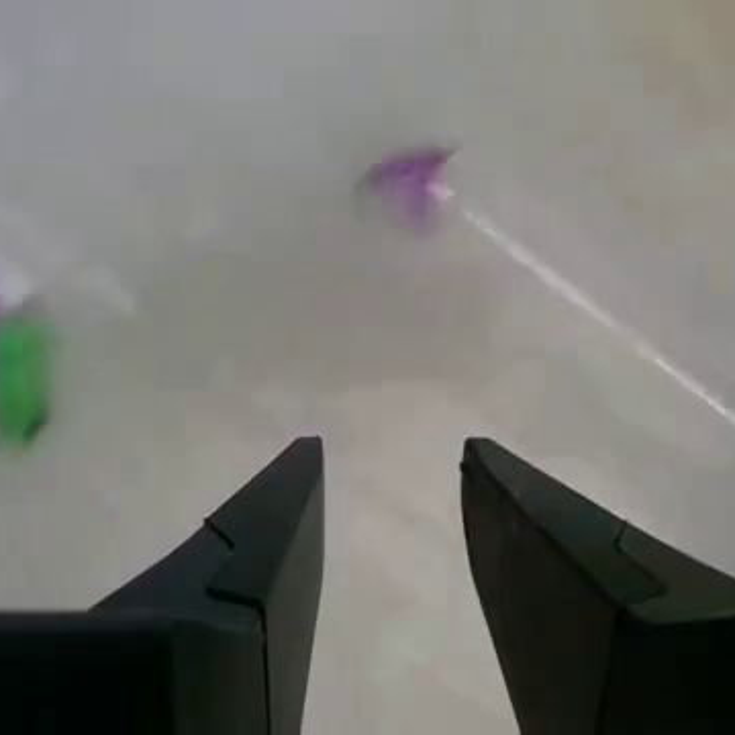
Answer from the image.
End effector frame, image vertical: up or down toward the small purple trinket seen at (401, 176)?
up

How much more forward travel do the fingers need to be level with the small purple trinket seen at (401, 176)? Report lengths in cm. Round it. Leave out the unit.
9

